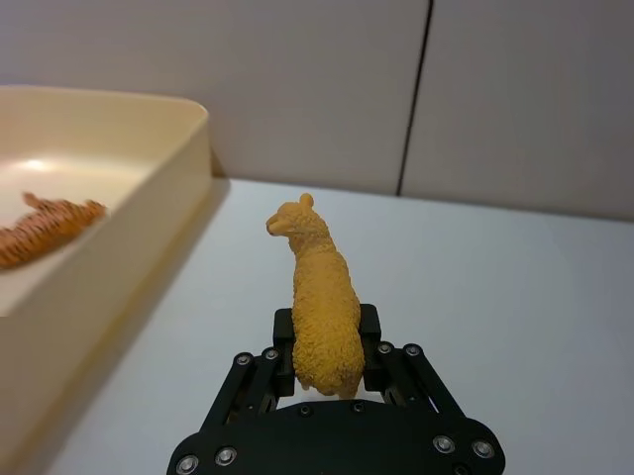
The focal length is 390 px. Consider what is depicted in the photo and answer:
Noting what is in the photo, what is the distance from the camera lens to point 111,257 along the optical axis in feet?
0.767

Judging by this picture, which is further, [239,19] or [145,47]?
[145,47]

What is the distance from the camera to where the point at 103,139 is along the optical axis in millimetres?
398

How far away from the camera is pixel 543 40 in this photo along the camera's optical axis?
0.309m

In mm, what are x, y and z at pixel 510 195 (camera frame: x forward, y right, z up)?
(395, 199, 43)

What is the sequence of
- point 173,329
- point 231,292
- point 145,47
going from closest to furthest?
1. point 173,329
2. point 231,292
3. point 145,47

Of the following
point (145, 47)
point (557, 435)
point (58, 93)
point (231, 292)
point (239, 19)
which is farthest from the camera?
point (58, 93)

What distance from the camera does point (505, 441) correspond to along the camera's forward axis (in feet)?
0.693

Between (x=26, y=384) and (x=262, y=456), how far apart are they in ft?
0.492

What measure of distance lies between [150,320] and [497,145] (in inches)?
13.19

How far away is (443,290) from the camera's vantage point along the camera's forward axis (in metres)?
0.306

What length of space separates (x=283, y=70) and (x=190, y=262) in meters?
0.189

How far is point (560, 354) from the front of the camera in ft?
0.853

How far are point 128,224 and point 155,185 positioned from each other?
1.47 inches

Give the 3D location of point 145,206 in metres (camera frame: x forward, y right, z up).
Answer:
(0.259, -0.113, 0.021)

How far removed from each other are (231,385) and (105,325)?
0.485 feet

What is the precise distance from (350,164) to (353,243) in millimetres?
99

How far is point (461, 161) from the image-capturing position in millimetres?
382

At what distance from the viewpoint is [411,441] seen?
4.03 inches

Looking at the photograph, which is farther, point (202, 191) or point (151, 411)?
point (202, 191)

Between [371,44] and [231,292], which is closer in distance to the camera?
[231,292]

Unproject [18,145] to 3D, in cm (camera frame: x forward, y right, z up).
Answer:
(39.9, -30.6, 9.5)

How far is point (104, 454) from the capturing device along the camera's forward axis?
0.197m
